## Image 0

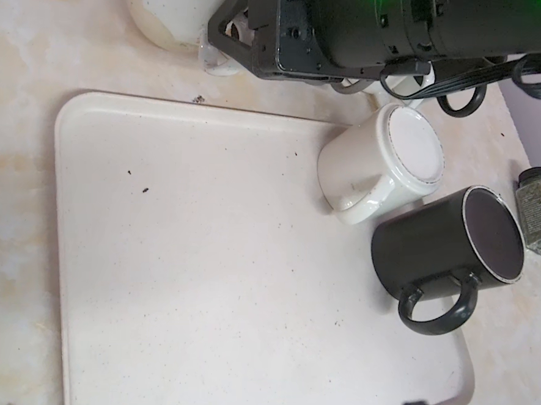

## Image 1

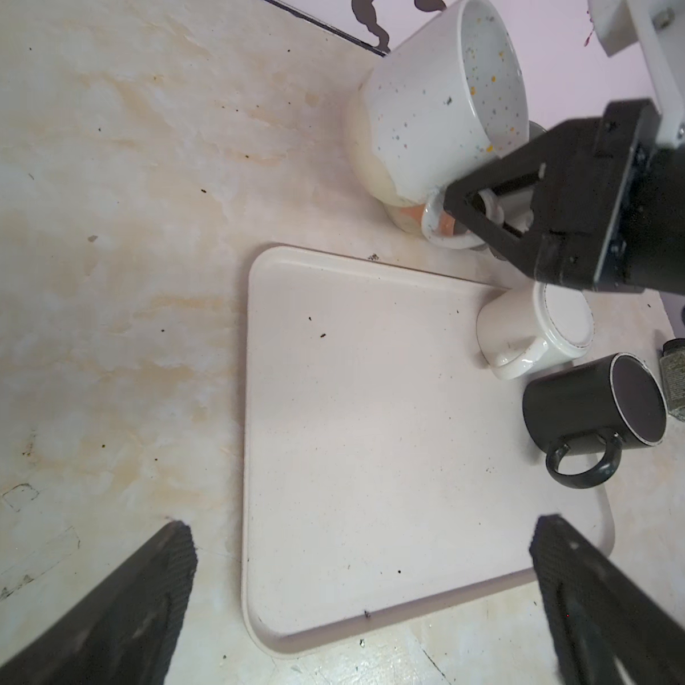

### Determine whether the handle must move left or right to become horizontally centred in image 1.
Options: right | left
left

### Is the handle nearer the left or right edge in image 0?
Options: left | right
right

